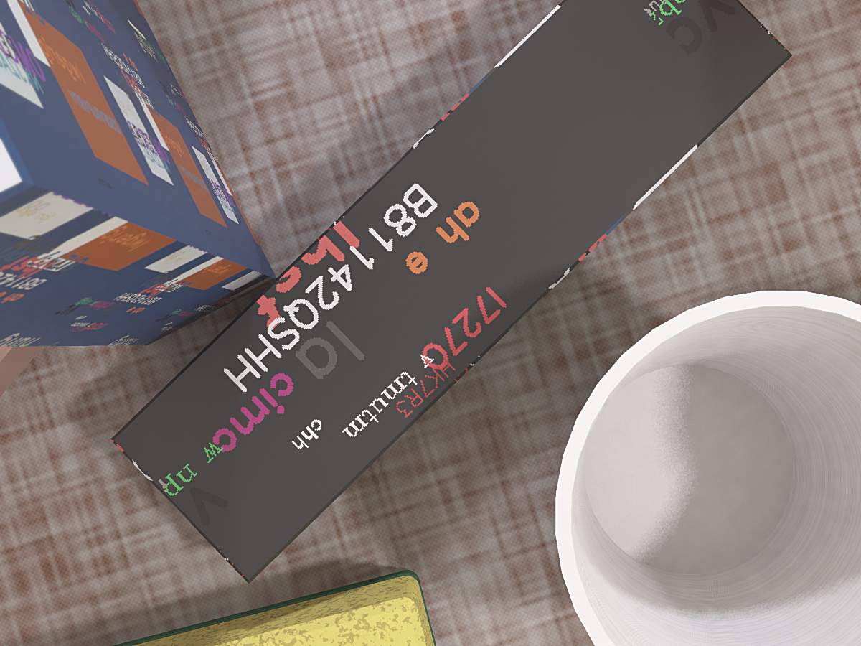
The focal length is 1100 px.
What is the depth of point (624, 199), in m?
0.262
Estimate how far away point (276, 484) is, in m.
0.262
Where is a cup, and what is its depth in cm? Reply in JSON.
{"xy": [722, 480], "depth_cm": 29.2}
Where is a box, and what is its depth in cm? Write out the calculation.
Location: (440, 263)
Edges: (381, 176), (520, 319)
Size in pixels = sqrt((520 - 381)^2 + (319 - 176)^2) = 199 px
Physical size: about 4.7 cm
Depth = focal length * physical size / size in pixels = 1100 * 4.7 / 199 = 26.0 cm
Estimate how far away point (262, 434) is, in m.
0.262
